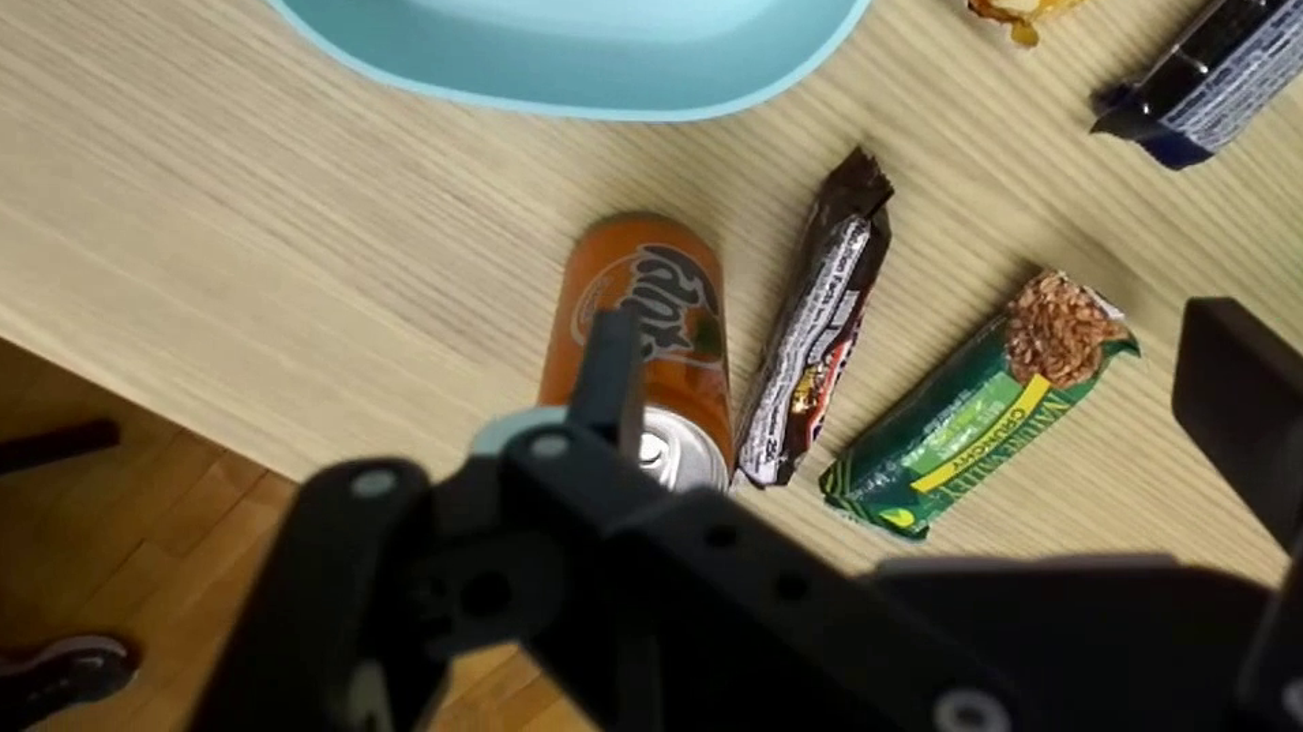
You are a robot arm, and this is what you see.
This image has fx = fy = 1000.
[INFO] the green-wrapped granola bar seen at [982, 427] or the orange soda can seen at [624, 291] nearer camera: the orange soda can
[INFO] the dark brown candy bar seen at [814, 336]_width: 2.9 cm
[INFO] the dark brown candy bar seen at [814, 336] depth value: 34.2 cm
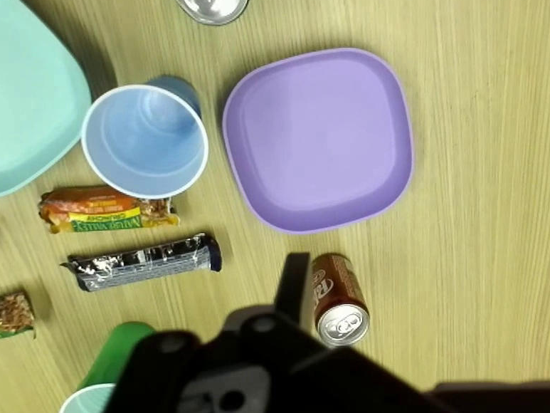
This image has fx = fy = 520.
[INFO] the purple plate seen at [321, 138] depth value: 54.6 cm
